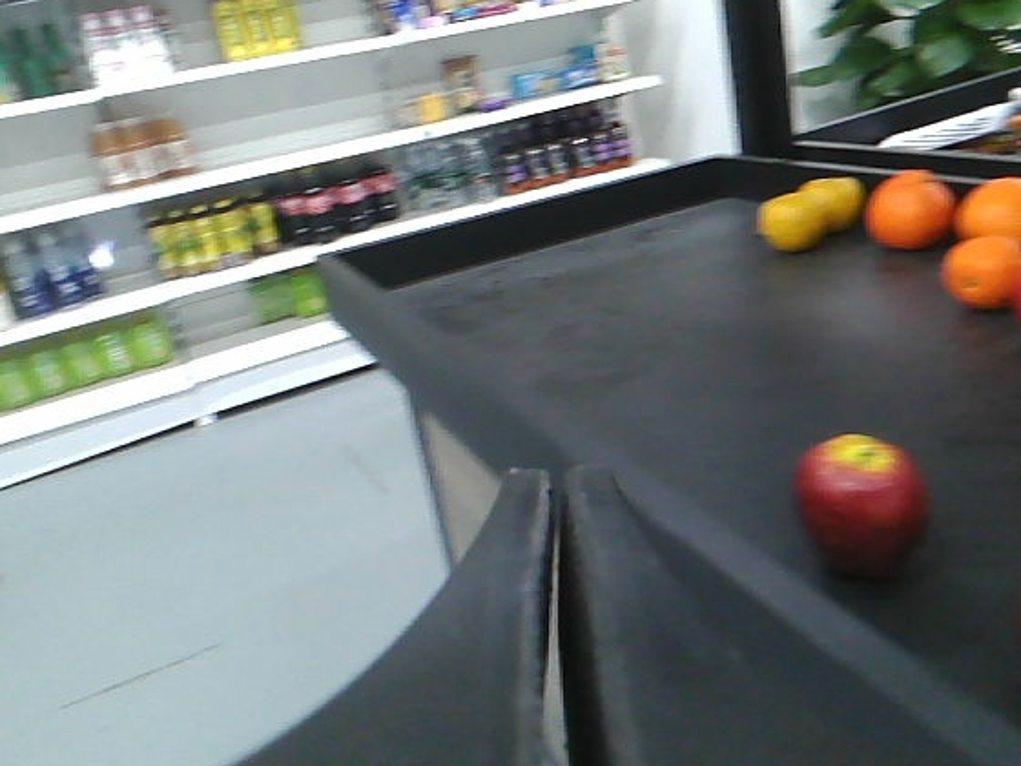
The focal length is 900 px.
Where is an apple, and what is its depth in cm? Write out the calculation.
Position in the image: (865, 502)
Edges: (840, 437), (891, 573)
Size in the image = √((891 − 840)² + (573 − 437)²) = 145 px
Actual size ≈ 8.5 cm
Depth = focal length × actual size ÷ size in the image = 900 × 8.5 ÷ 145 = 52.8 cm
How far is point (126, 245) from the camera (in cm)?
299.6
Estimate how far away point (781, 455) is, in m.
0.715
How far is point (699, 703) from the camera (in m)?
0.068
